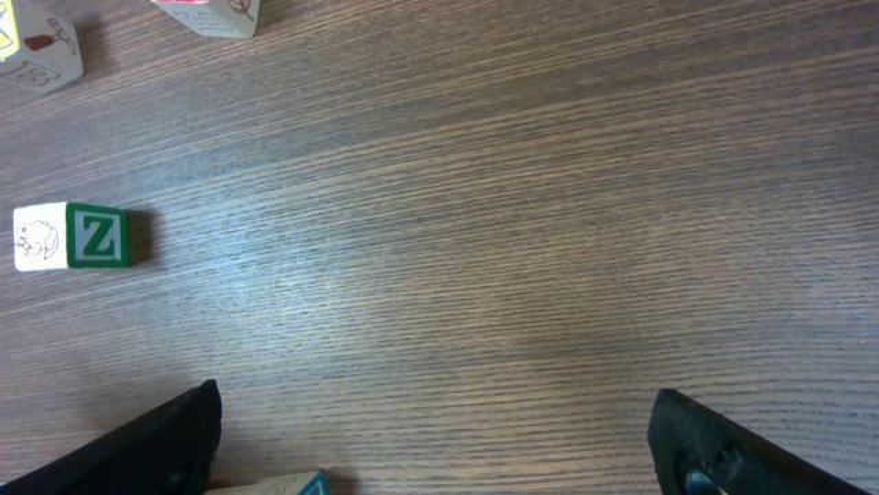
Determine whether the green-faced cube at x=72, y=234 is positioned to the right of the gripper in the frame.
nope
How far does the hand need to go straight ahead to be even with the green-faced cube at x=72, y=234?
Approximately 10.7 cm.
